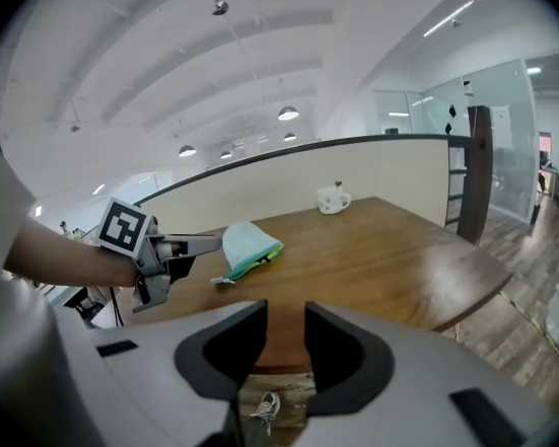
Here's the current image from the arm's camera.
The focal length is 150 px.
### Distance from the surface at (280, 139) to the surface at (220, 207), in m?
4.75 meters

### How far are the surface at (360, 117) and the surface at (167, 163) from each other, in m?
5.61 meters

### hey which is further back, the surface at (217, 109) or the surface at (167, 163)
the surface at (167, 163)

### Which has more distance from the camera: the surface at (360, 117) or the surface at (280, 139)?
the surface at (280, 139)

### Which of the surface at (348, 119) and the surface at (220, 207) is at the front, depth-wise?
the surface at (220, 207)

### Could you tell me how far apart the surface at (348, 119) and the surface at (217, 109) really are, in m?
3.54 meters

